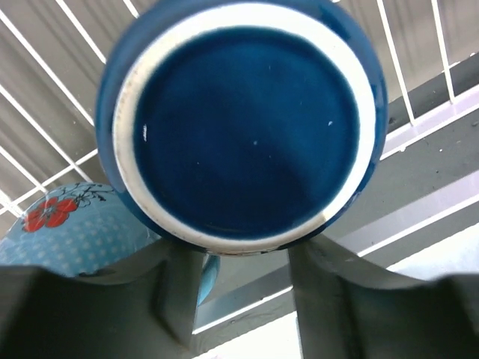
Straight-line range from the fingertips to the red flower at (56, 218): 9 cm.
